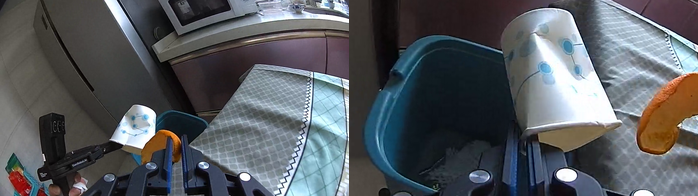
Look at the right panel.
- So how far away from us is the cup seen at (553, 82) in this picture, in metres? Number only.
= 0.123
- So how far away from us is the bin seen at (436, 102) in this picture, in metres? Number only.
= 0.347
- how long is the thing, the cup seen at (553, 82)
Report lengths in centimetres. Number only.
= 8.2
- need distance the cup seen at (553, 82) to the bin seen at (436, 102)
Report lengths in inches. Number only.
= 10.5
